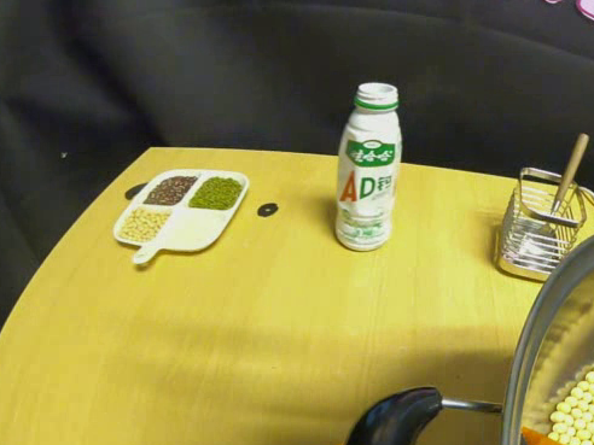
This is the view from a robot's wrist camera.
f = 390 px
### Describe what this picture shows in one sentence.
A light wooden table against a dark cloth holds a bottle, a divided dish of small grains or beans, a small wire basket and part of a metal pan.

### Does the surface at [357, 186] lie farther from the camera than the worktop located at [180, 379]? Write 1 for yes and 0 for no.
1

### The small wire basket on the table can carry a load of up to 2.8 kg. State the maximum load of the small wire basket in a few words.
2.8 kg

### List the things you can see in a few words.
Table, bottle, divided dish, wire basket, metal pan, black cloth

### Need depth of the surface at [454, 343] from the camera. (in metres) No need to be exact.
0.33 m

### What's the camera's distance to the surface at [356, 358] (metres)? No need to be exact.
0.33 m

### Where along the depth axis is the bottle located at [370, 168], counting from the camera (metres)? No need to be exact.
0.37 m

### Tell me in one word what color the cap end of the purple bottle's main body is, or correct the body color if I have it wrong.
White

